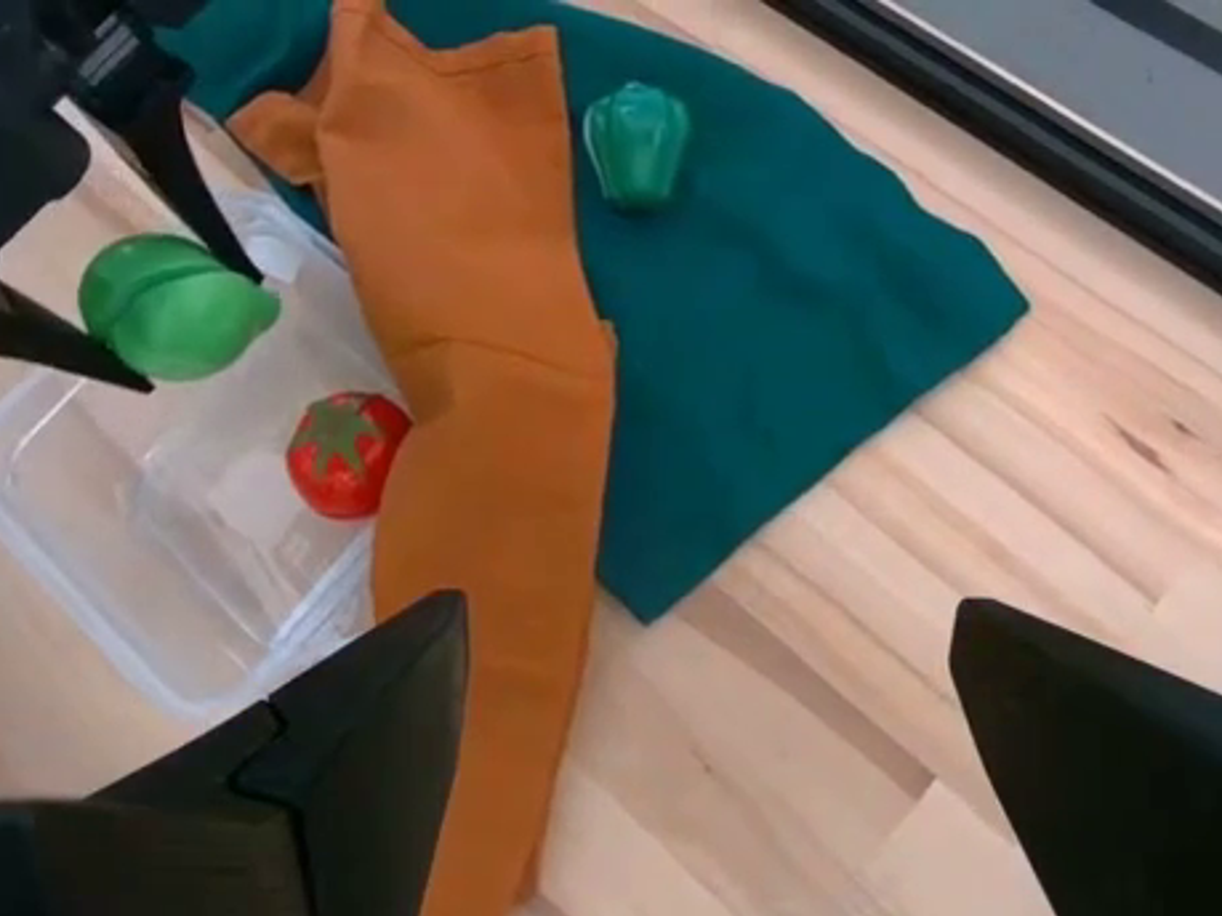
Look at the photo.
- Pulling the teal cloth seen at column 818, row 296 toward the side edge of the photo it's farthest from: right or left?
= left
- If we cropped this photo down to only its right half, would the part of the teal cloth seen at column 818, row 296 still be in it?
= yes
